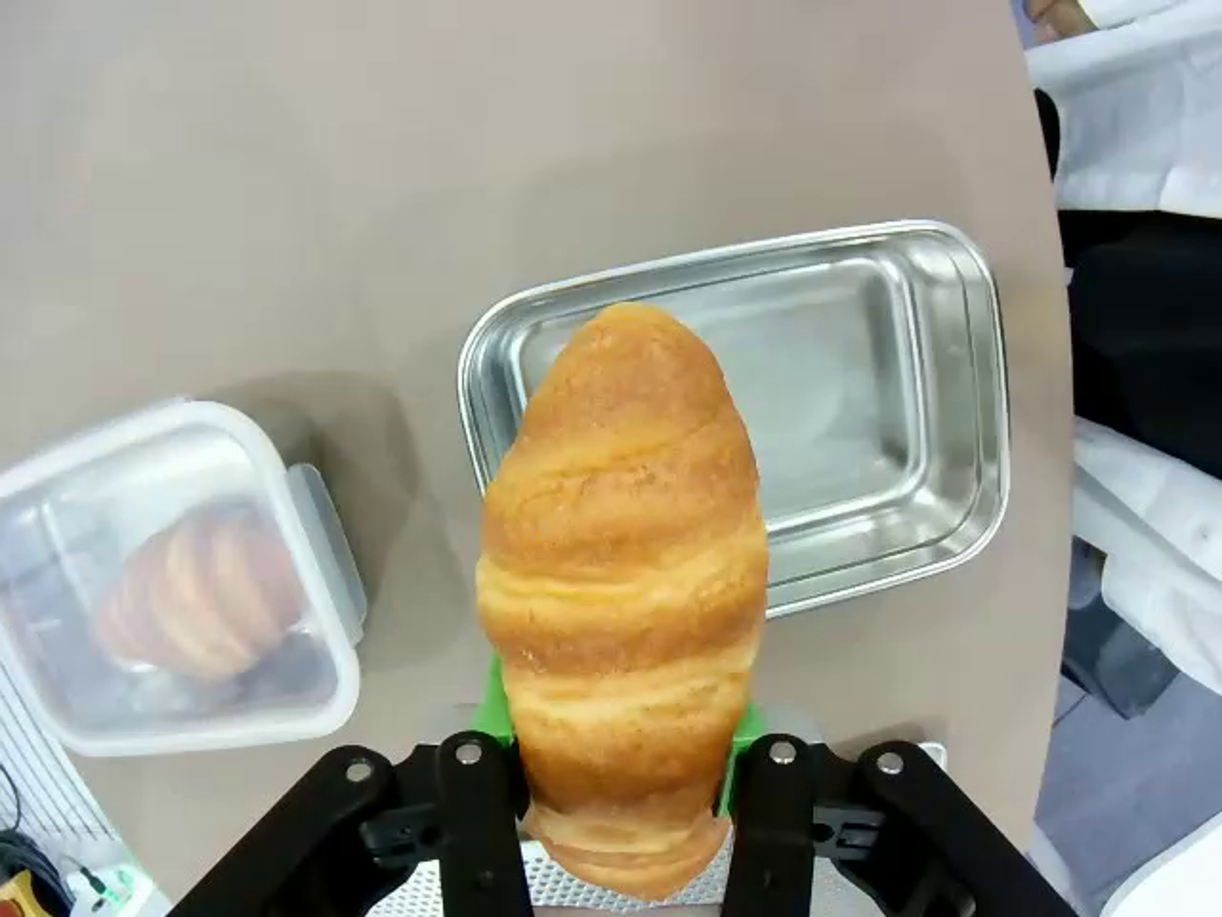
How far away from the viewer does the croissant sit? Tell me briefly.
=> In camera coordinates, the croissant has a depth of 9.9 centimetres.
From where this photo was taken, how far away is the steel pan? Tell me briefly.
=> The steel pan is at a depth of 26.9 centimetres.
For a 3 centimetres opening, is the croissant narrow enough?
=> No
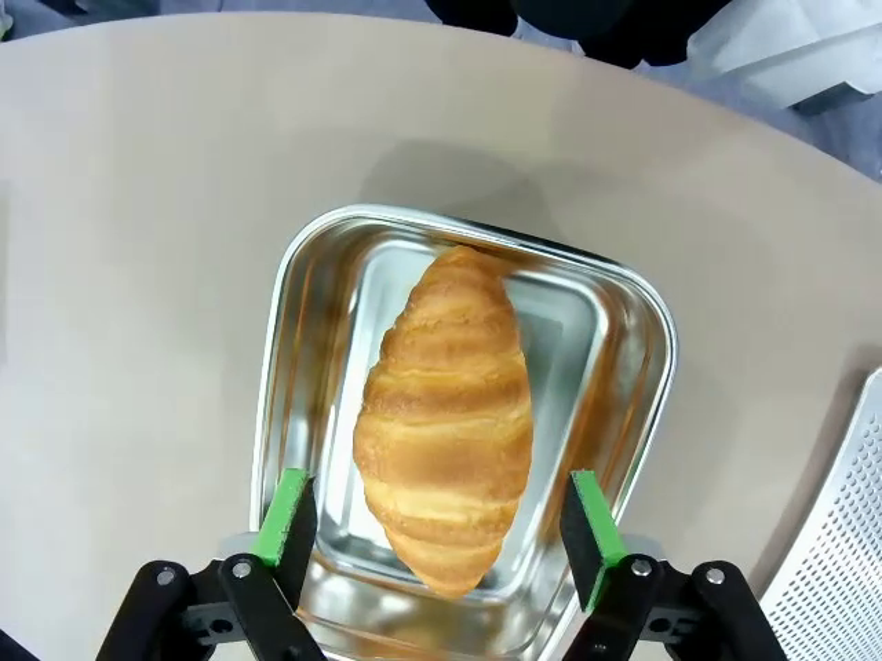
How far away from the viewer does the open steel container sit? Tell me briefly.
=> In camera coordinates, the open steel container has a depth of 17.4 centimetres.
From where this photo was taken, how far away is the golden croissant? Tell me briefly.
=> The golden croissant is at a depth of 16.6 centimetres.
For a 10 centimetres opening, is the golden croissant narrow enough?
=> Yes
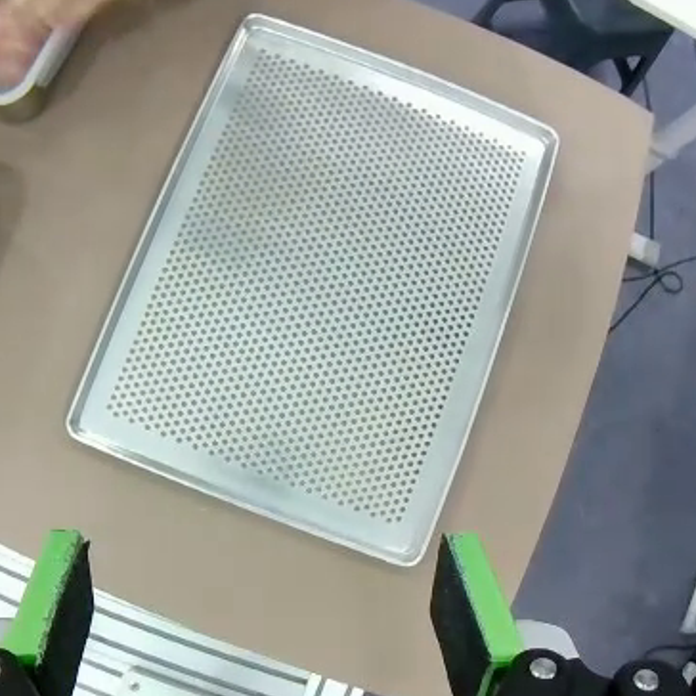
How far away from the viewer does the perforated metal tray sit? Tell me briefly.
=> In camera coordinates, the perforated metal tray has a depth of 56.6 centimetres.
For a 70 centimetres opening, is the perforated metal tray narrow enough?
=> Yes
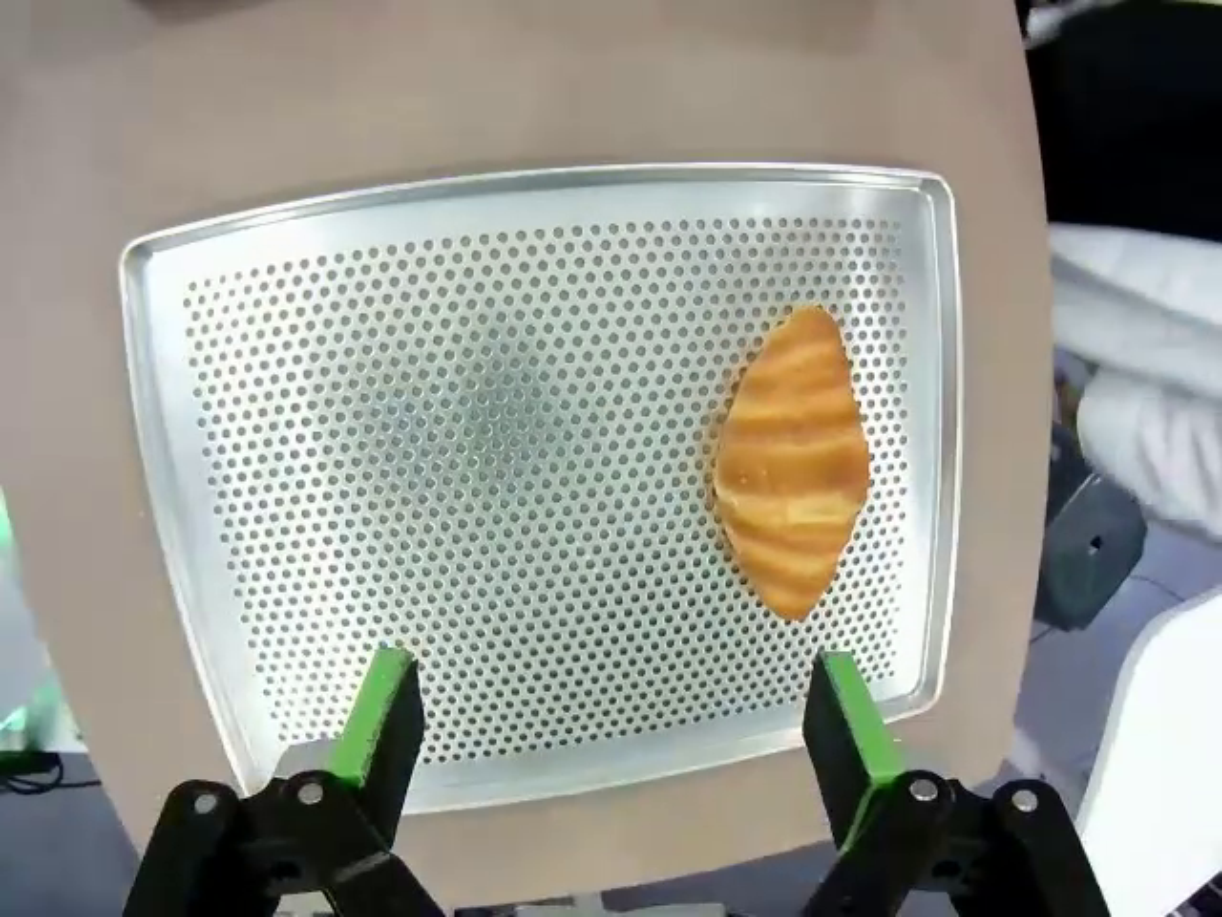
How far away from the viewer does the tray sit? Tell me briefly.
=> In camera coordinates, the tray has a depth of 30.2 centimetres.
